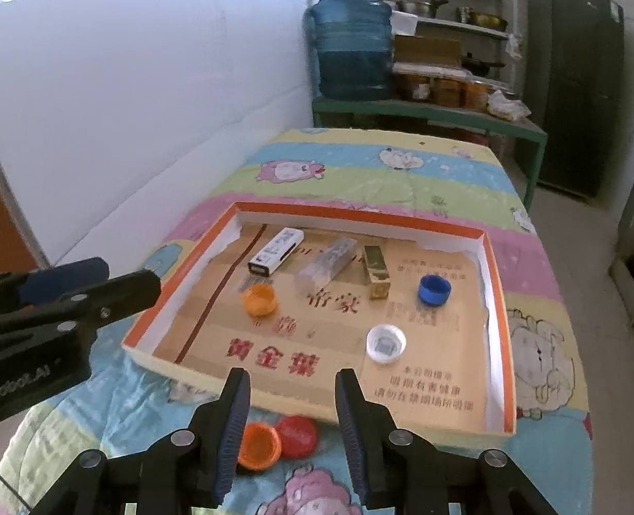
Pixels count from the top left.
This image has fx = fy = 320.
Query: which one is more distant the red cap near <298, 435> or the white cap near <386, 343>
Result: The white cap.
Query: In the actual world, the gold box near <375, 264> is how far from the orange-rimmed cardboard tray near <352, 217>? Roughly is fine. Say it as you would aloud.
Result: Eight centimetres.
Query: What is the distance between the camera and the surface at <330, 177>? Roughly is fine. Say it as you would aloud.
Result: Fifty centimetres.
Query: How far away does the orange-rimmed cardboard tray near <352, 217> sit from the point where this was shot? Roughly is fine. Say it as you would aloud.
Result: Thirty-five centimetres.
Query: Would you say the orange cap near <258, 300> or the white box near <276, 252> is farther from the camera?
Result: The white box.
